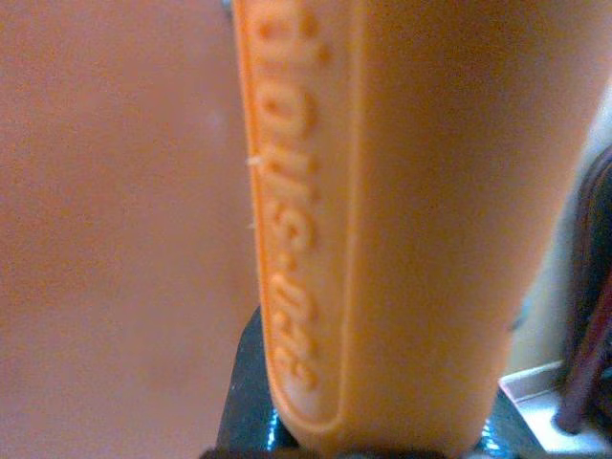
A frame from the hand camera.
1. Estimate the distance that separates pixel (447, 282) and pixel (256, 390). (in cm)
approximately 3.9 centimeters
2. How far off is pixel (379, 392) from pixel (350, 296) in cm?
approximately 1.7 centimeters
3. How far are pixel (560, 17) and pixel (271, 424) from each other in cm?
approximately 6.7 centimeters
4. What is the distance between the camera and pixel (350, 296) in cm?
approximately 5.6 centimeters
5. Which object has the greater depth, pixel (271, 424) or pixel (560, 17)?
pixel (271, 424)
